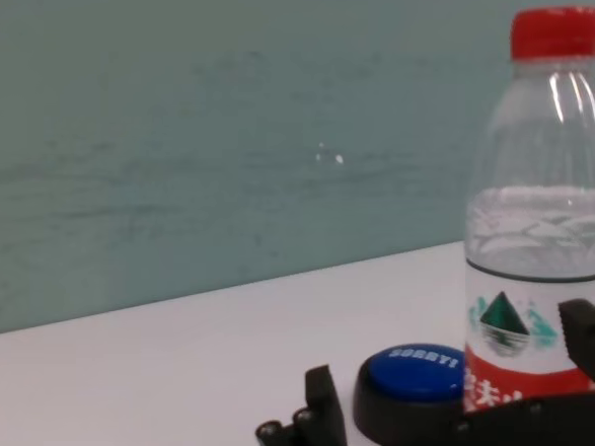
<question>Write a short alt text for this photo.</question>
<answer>A robot gripper reaches across a white table beside a red-capped bottle and a blue push button.</answer>
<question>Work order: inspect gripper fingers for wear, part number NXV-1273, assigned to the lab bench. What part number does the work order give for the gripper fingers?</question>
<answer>The work order gives the part number NXV-1273.</answer>
<question>At what distance from the camera does the button at (x=417, y=359) appear? Report lengths in cm.</question>
<answer>36.0 cm</answer>
<question>Quick one: depth of the surface at (x=558, y=210)? Report lengths in cm.</question>
<answer>22.6 cm</answer>
<question>what is distance of the surface at (x=348, y=297) to the camera
Report lengths in cm.</question>
<answer>61.2 cm</answer>
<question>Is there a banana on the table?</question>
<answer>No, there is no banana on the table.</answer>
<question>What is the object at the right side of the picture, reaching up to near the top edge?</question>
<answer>A clear plastic bottle</answer>
